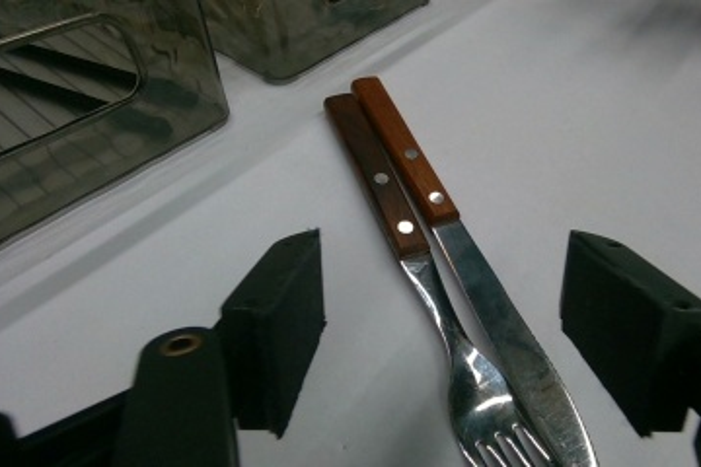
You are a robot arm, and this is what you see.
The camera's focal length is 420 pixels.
**Question:** Does sliding the dark handle at <368, 156> across to the fork at <497, 442> bring it closer to the camera or take it farther from the camera?
**Answer:** closer

**Question:** To get to the knife at <526, 364>, must the dark handle at <368, 156> move right or left in the picture?
**Answer:** right

**Question:** I need the image direction: is the knife at <526, 364> up or down from the dark handle at <368, 156> in this shot?
**Answer:** down

**Question:** Horizontally in the image, is the fork at <497, 442> on the left or the right of the dark handle at <368, 156>?
**Answer:** right

